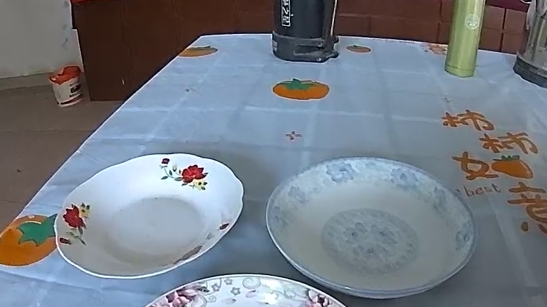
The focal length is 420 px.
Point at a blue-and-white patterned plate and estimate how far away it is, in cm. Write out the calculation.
Position in the image: (369, 226)
Endpoints: (267, 228), (474, 228)
Apparent span = 474 - 267 = 207 px
Actual span: about 17.2 cm
Distance from the camera = focal length * actual span / apparent span = 420 * 17.2 / 207 = 34.9 cm
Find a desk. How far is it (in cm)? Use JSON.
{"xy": [230, 114], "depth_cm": 57.0}
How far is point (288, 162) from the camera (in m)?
0.47
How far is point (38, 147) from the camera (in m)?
2.26
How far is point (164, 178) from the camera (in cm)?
41.5
